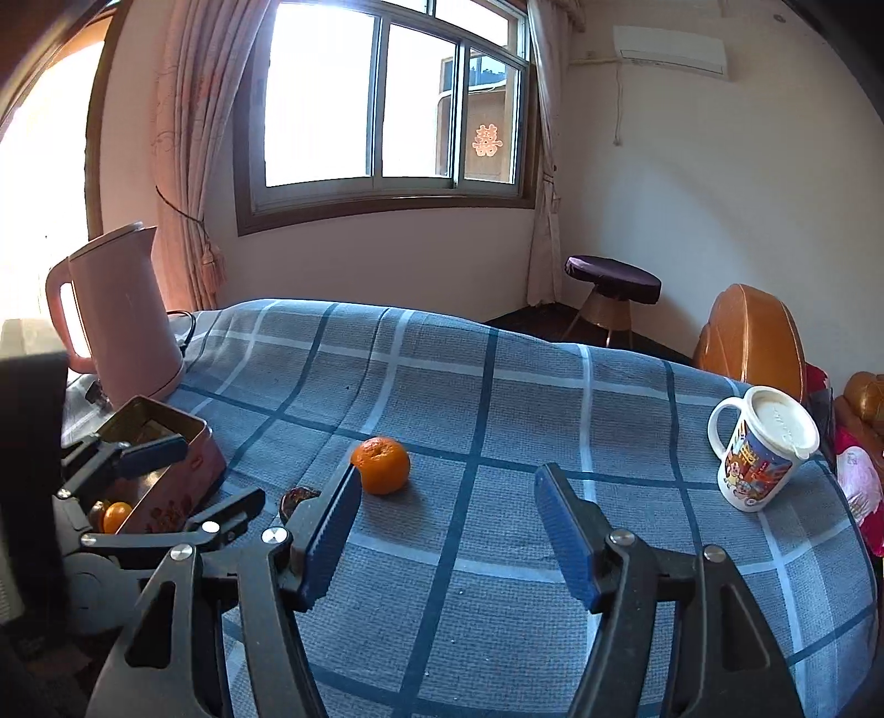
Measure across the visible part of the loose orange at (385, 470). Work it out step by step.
Real size ≈ 4.5 cm
Endpoints: (370, 438), (395, 492)
Size in the image = √((395 − 370)² + (492 − 438)²) = 60 px
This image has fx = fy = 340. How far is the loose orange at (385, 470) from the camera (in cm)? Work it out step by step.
Depth = focal length × real size ÷ size in the image = 340 × 4.5 ÷ 60 = 25.5 cm
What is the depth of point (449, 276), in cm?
175.6
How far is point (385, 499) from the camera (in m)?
0.251
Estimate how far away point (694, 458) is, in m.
0.281
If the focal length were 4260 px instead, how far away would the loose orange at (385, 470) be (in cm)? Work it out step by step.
Depth = focal length × real size ÷ size in the image = 4260 × 4.5 ÷ 60 = 319.5 cm
